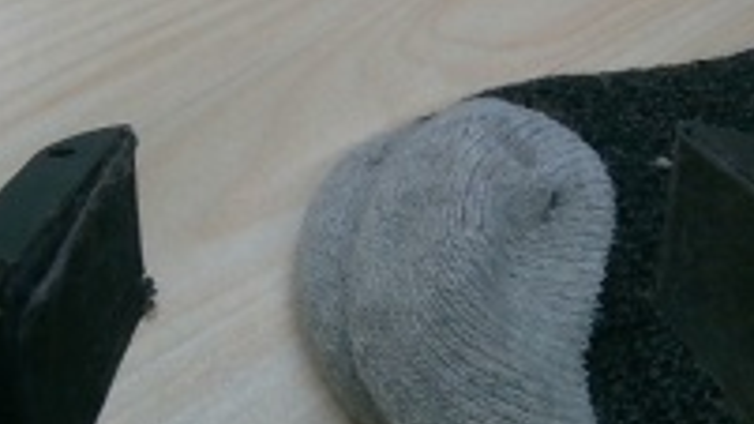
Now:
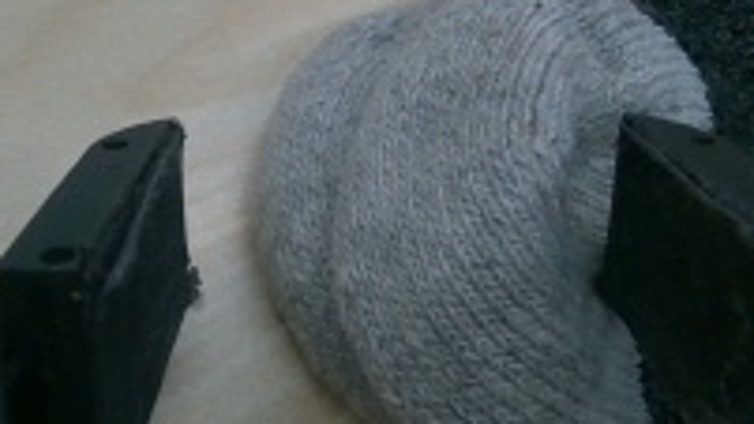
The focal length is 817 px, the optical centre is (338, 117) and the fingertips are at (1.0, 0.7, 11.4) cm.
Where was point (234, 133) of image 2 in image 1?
[276, 245]
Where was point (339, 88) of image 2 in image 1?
[344, 206]
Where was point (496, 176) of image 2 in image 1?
[442, 258]
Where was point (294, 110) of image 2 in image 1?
[314, 226]
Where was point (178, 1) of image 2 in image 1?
[224, 150]
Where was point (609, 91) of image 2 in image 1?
[526, 183]
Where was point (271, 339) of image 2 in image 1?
[318, 396]
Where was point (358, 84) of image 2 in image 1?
[357, 201]
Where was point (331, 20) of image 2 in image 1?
[340, 147]
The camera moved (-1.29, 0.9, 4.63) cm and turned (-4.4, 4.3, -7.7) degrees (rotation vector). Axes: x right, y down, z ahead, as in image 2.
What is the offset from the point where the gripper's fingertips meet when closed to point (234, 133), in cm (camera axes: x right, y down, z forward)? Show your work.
In image 1: (276, 245)
Lens distortion: small
With the camera's turn undone = (276, 245) rotated by (4.4, -4.3, 7.7) degrees = (202, 169)
Shift in y = 169 − 133 = 36 px
Pixels from centre = 169 − 117 = 52 px
Depth = (focal length × move down − pixels from centre × move ahead) ÷ shift = (817 × 0.9 − 52 × 4.63) ÷ 36 = (735.3 − 240.76) ÷ 36 = 494.54 ÷ 36 = 13.7 cm
Right of the camera = (x − centre x) × depth ÷ focal length = (234 − 338) × 13.7 ÷ 817 = -1.7 cm
Down from the camera = (y − centre y) × depth ÷ focal length = (133 − 117) × 13.7 ÷ 817 = 0.3 cm
From the fingertips = (right, down, depth) − fingertips = (-1.7, 0.3, 13.7) − (1.0, 0.7, 11.4) = (-2.7, -0.4, 2.3) cm
Would the fingertips close on that exact spot? no
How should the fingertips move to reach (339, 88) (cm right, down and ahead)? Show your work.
In image 1: (344, 206)
Lens distortion: small
With the camera's turn undone = (344, 206) rotated by (4.4, -4.3, 7.7) degrees = (275, 139)
Shift in x = 275 − 339 = -64 px
Pixels from centre = 275 − 338 = -63 px
Depth = (focal length × move right − pixels from centre × move ahead) ÷ shift = (817 × (-1.29) − (-63) × 4.63) ÷ (-64) = (-1053.93 − (-291.69)) ÷ (-64) = -762.24 ÷ (-64) = 11.9 cm
Right of the camera = (x − centre x) × depth ÷ focal length = (339 − 338) × 11.9 ÷ 817 = 0.0 cm
Down from the camera = (y − centre y) × depth ÷ focal length = (88 − 117) × 11.9 ÷ 817 = -0.4 cm
From the fingertips = (right, down, depth) − fingertips = (0.0, -0.4, 11.9) − (1.0, 0.7, 11.4) = (-1.0, -1.1, 0.5) cm
Would the fingertips close on that exact spot? maybe
